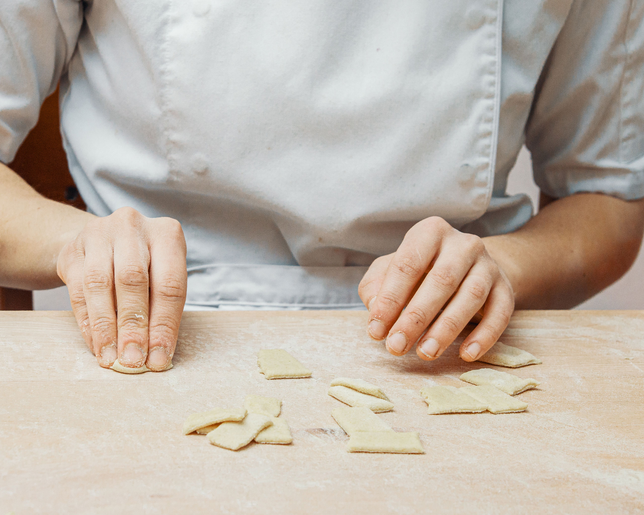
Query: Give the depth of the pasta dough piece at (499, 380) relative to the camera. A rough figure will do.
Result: 19 inches
